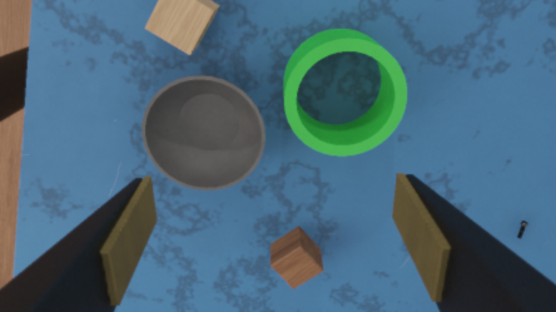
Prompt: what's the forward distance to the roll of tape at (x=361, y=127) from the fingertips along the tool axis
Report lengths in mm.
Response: 222 millimetres

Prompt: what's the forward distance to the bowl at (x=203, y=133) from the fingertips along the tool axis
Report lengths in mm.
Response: 241 millimetres

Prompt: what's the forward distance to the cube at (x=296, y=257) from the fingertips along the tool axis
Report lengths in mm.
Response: 208 millimetres

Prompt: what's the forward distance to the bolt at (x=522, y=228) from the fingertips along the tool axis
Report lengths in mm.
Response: 237 millimetres

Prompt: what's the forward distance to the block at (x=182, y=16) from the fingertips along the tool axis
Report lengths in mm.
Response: 205 millimetres

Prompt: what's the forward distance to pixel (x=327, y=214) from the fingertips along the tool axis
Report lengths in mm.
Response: 244 millimetres

